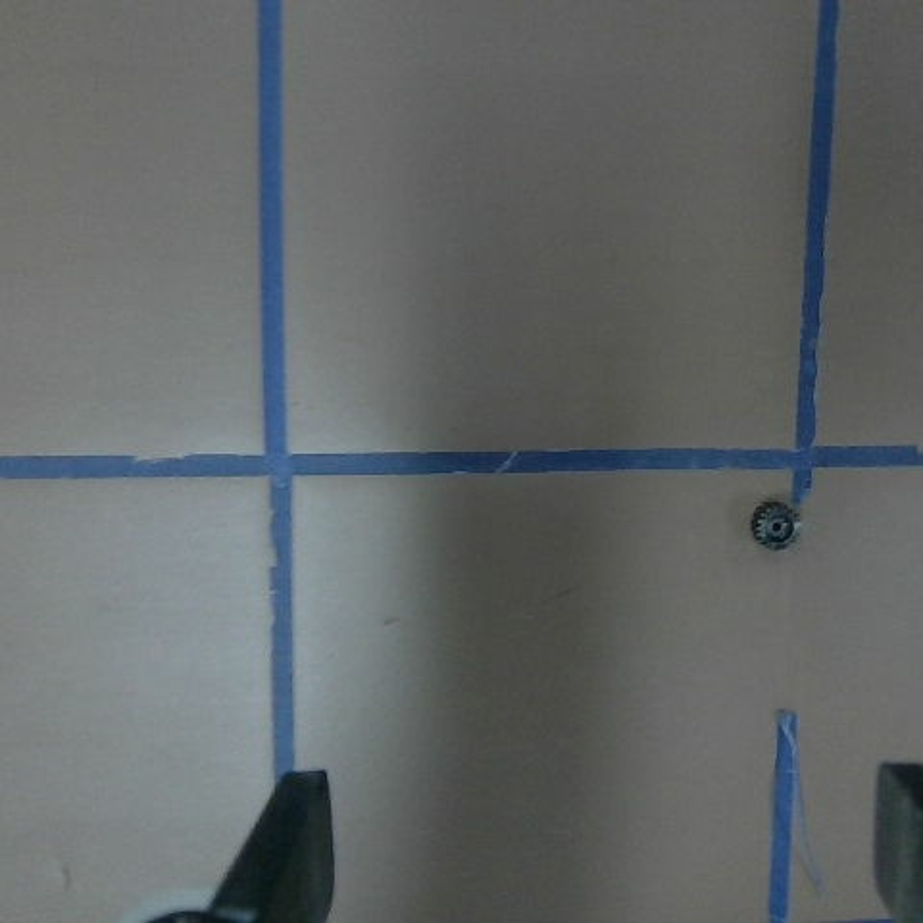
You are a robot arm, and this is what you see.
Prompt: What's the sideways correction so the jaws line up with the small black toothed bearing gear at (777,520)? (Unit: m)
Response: 0.102 m to the right

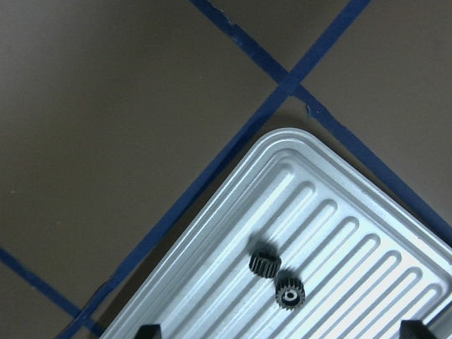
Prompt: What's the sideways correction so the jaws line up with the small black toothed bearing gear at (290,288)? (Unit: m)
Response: 0.017 m to the right

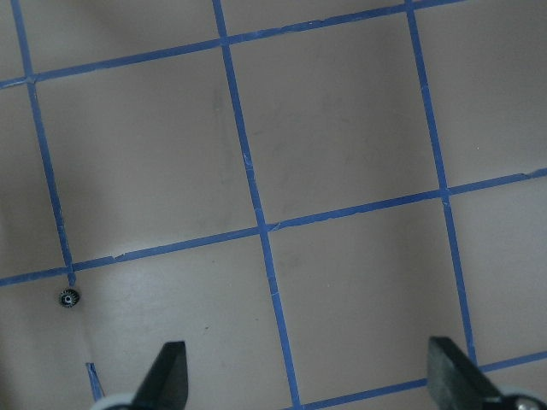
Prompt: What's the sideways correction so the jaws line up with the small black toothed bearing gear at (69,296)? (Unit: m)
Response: 0.269 m to the left

